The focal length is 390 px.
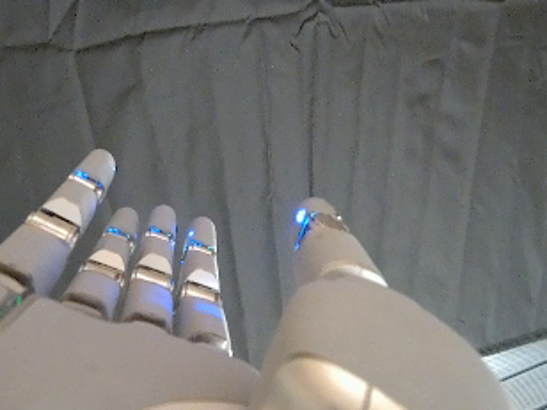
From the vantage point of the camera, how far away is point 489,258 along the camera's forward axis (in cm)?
100.8

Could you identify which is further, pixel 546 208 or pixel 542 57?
pixel 546 208

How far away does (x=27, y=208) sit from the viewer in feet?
1.904

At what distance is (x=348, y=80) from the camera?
754 mm

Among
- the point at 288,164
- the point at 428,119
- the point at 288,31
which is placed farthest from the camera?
the point at 428,119

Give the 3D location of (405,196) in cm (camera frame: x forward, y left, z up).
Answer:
(89.0, -27.4, 1.5)

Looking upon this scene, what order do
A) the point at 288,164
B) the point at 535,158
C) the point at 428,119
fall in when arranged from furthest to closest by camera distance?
1. the point at 535,158
2. the point at 428,119
3. the point at 288,164

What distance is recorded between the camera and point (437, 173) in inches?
35.55

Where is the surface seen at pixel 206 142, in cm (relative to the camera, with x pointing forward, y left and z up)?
(67.1, 11.8, 9.8)

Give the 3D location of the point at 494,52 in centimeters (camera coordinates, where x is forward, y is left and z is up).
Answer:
(87.1, -43.1, 27.8)

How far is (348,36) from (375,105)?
0.441 feet

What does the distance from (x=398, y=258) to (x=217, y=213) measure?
442 mm

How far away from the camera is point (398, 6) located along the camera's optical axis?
75.5 centimetres

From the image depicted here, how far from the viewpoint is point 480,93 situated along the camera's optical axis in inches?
34.85

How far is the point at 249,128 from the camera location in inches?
27.38

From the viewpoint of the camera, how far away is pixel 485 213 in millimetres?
977

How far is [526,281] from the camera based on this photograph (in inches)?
41.86

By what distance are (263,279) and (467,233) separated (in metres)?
0.499

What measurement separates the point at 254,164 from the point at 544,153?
0.697m

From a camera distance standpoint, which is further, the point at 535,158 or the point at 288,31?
the point at 535,158

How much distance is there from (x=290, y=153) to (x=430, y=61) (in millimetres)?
322

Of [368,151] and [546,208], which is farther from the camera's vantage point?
[546,208]

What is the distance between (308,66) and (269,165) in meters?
0.170
